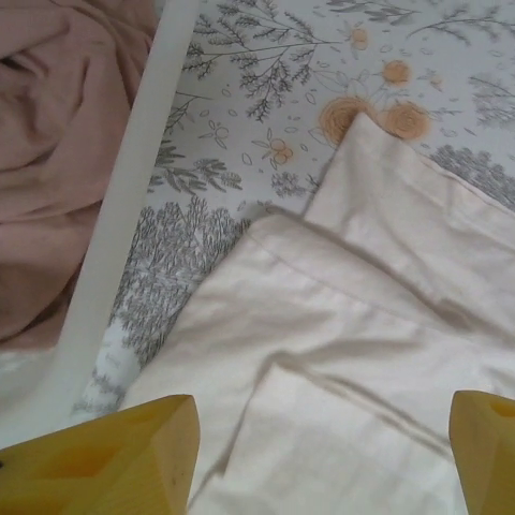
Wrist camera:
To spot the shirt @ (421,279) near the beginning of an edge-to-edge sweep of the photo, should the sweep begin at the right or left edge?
right
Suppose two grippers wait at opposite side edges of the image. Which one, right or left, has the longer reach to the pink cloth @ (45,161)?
right
